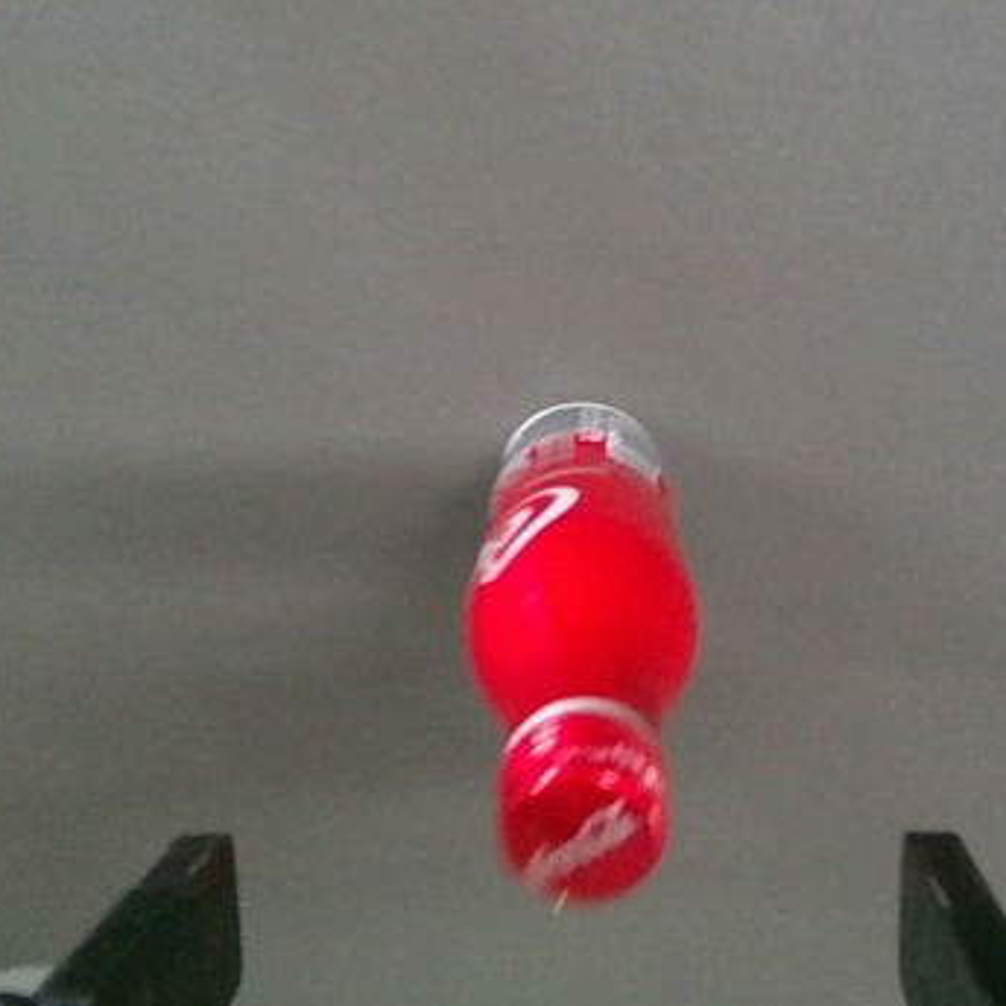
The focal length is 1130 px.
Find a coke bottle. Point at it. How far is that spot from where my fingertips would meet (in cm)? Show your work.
Where the fingertips would meet: pixel (556, 854), depth ≈ 15.5 cm
Coke bottle: pixel (583, 641), depth ≈ 19.7 cm
Forward = object depth − fingertip depth = 19.7 − 15.5 = 4.2 cm
Right of the fingertips ≈ 0.2 cm
Down from the fingertips ≈ -2.3 cm
Total distance = √(forward² + right² + down²) = √(4.2² + 0.2² + (-2.3)²) = 4.8 cm
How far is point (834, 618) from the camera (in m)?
0.36
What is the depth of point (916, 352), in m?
0.34
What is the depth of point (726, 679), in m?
0.37
